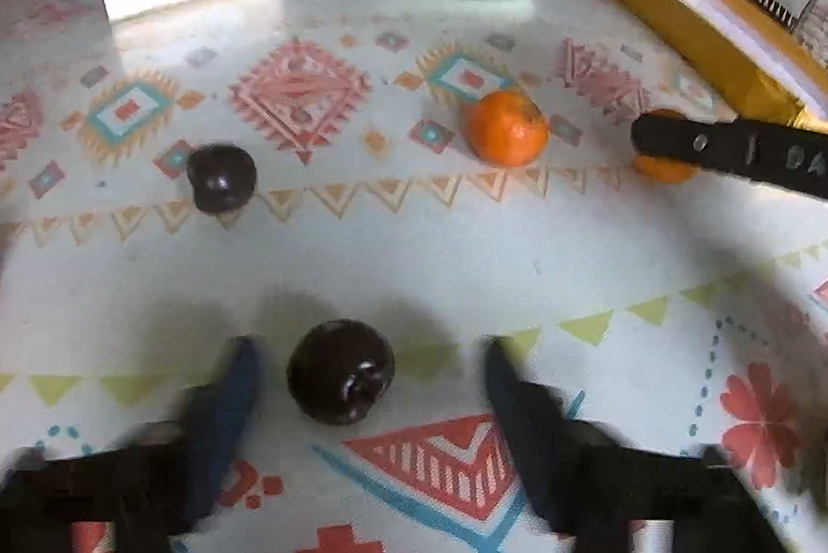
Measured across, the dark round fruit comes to 25 mm.
